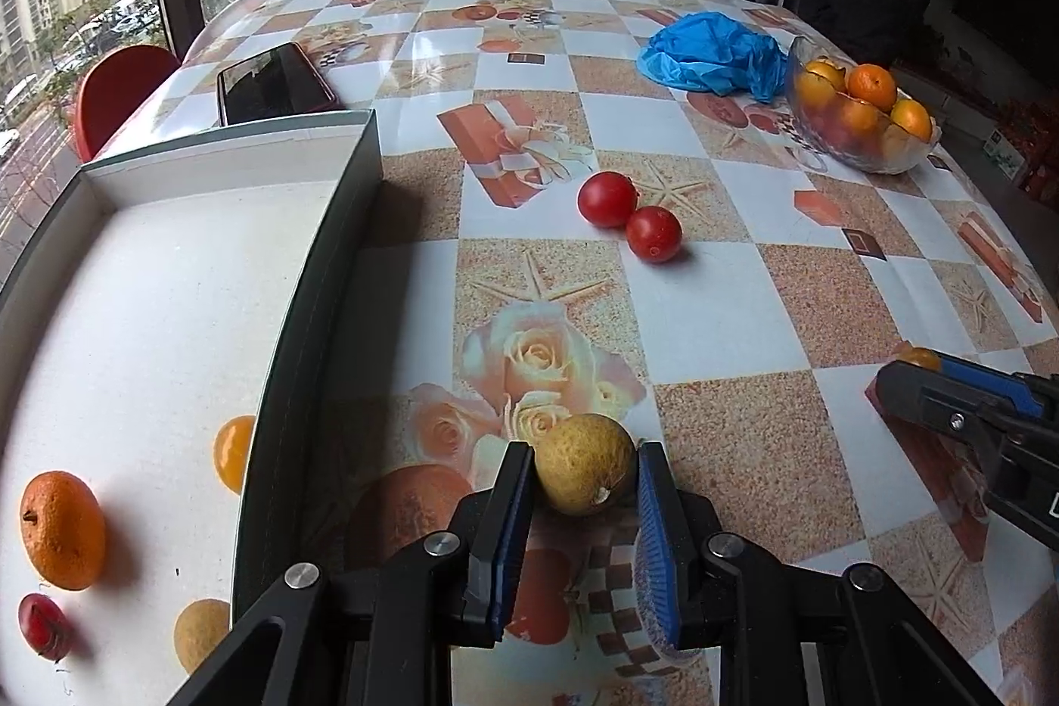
To grasp the yellow-brown fruit, the gripper must open about 2.5 centimetres.
In the depth comparison of the white tray and the yellow-brown fruit, the closer one is the yellow-brown fruit.
Going straight from the white tray @ (330, 241) to the yellow-brown fruit @ (585, 463) covers 10.6 centimetres.
